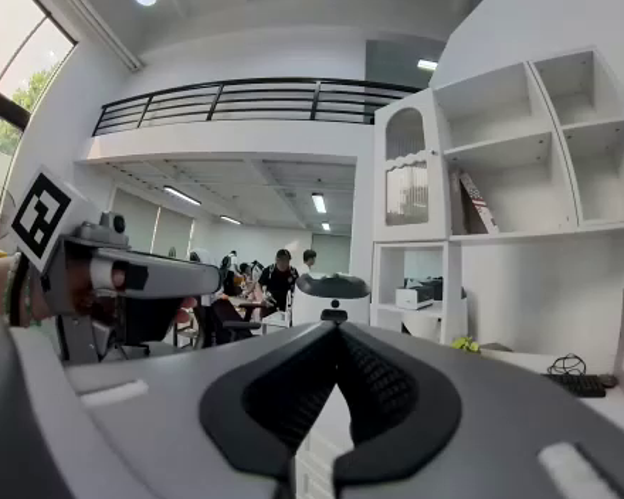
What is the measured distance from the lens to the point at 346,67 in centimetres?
258.4

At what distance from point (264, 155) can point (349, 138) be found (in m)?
1.056

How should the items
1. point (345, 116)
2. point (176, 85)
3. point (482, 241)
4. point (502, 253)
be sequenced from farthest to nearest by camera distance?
1. point (176, 85)
2. point (345, 116)
3. point (502, 253)
4. point (482, 241)

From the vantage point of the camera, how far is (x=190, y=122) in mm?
2534

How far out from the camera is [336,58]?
8.563ft

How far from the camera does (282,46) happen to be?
2.710m

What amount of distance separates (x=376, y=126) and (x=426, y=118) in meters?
0.252

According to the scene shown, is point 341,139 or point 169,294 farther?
point 341,139

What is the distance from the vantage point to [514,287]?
97.5 centimetres

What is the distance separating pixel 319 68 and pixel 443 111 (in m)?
2.943

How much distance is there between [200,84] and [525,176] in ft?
13.936

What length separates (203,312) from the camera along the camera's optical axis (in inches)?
58.77

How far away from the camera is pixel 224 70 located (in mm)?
2797

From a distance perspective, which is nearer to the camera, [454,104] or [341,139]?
[454,104]

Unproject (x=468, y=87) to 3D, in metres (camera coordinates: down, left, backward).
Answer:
(-0.637, -0.616, -0.568)

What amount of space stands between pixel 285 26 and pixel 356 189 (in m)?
3.264

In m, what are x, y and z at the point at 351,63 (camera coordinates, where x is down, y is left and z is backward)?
(-2.922, -0.548, -2.582)

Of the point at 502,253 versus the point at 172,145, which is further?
the point at 172,145

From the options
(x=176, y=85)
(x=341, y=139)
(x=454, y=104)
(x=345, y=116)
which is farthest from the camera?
(x=176, y=85)

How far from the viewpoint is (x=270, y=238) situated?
20.244 ft

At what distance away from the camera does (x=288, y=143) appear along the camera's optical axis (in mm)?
2305

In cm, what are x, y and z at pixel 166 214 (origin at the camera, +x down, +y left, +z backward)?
(-94.3, 447.0, -596.2)

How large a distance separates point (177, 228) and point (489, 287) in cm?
744.0
